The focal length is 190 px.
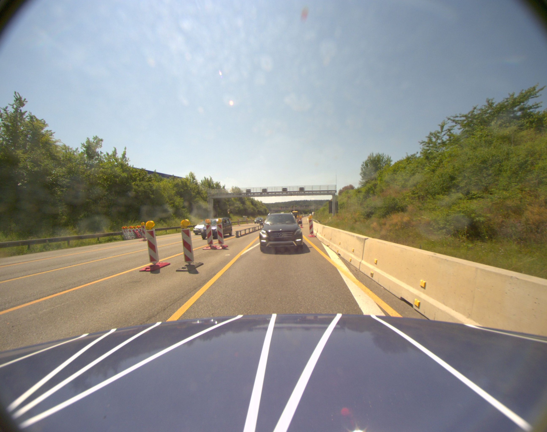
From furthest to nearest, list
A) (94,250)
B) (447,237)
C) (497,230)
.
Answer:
(94,250), (447,237), (497,230)

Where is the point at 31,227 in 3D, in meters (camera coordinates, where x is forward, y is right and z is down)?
(15.04, -19.03, 0.70)

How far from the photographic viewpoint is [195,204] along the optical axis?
4104 centimetres

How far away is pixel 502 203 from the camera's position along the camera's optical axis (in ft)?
23.6

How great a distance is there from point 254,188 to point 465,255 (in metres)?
36.7

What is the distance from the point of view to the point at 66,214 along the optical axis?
1873 centimetres

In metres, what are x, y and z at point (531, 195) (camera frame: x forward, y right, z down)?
(7.10, 9.51, -0.85)

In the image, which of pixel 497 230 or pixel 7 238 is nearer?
pixel 497 230

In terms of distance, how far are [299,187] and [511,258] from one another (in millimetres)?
33626

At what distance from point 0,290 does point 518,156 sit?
1895 centimetres

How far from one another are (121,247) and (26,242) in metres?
4.72

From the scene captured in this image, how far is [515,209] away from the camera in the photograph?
259 inches

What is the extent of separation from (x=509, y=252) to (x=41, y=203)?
99.3 ft

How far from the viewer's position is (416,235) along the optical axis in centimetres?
1003

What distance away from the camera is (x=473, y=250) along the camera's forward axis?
6.87 meters

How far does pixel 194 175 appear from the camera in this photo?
50454 mm

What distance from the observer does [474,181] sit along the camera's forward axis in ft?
29.4

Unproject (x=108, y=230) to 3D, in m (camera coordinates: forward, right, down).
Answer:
(19.53, -16.91, 1.26)

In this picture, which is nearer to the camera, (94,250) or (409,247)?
(409,247)

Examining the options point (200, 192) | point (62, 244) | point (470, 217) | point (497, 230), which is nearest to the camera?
point (497, 230)

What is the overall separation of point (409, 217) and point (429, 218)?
271cm

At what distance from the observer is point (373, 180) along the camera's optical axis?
34615 millimetres

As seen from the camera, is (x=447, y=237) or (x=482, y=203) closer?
(x=482, y=203)
